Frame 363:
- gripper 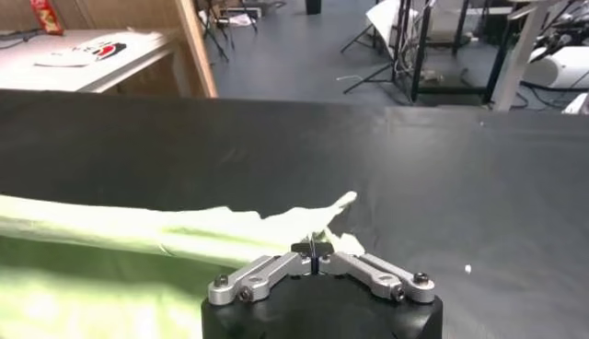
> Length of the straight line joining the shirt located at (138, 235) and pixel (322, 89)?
7.9 ft
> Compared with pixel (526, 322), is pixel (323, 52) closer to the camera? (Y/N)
N
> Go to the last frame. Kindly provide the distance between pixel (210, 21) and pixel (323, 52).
5.5 ft
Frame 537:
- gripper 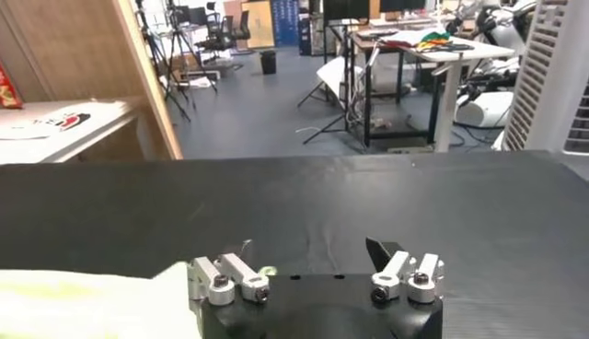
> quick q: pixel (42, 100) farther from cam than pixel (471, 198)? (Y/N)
Y
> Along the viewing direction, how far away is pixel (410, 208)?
1.5 ft
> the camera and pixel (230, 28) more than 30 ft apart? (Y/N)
N
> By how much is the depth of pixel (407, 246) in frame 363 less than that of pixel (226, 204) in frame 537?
0.7 ft
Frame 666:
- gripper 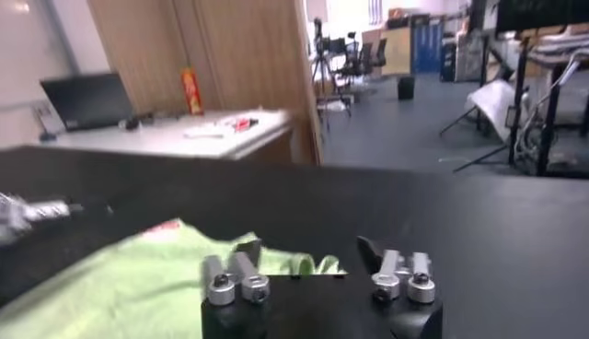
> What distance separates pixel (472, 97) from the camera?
9.0 ft
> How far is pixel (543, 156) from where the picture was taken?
5.8 ft
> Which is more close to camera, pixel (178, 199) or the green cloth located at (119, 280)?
The green cloth located at (119, 280)
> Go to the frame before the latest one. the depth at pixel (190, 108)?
12.4 ft
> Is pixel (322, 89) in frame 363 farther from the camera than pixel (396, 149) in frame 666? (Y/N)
N
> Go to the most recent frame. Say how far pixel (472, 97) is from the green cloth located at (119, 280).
10.2 ft
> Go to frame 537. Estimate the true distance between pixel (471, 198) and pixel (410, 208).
0.3 ft
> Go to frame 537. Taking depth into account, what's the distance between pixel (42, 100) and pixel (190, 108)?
7.8 ft
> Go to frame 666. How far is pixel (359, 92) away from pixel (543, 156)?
13.6 ft
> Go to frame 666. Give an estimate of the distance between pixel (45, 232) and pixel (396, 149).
9.1 ft
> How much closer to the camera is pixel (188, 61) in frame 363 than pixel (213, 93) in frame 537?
10.1 ft
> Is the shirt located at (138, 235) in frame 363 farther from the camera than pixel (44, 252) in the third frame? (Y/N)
N
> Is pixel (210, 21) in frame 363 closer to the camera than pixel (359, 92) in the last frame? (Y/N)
Y
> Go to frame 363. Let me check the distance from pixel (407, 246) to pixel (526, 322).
0.4 ft
